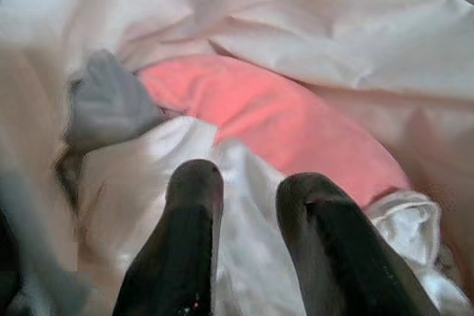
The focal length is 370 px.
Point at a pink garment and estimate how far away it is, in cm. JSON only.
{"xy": [256, 106], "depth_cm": 32.9}
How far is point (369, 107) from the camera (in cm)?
34.1
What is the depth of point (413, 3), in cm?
27.3
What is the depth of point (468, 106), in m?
0.289
